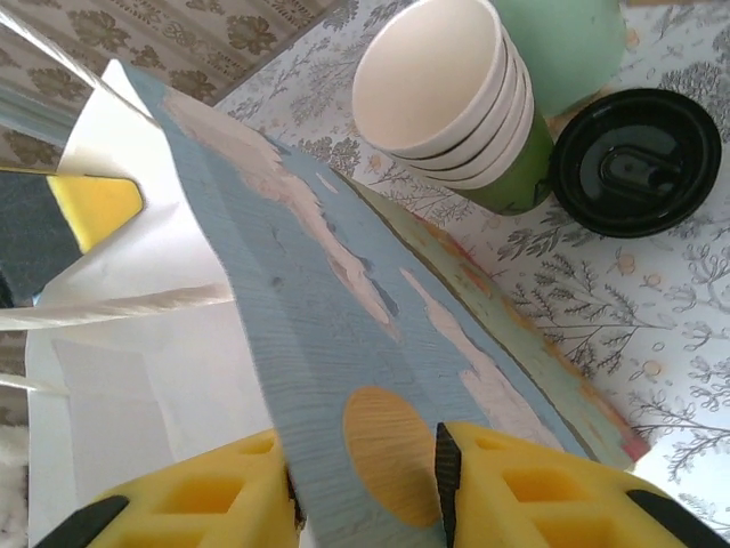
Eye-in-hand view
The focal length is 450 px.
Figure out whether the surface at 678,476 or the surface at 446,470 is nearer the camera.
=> surface at 446,470
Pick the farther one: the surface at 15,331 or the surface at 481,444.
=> surface at 15,331
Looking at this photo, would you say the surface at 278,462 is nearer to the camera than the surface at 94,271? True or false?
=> True.
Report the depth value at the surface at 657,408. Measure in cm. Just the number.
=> 26.5
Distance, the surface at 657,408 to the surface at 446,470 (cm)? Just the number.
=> 25.3
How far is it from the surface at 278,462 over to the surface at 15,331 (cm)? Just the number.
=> 73.7
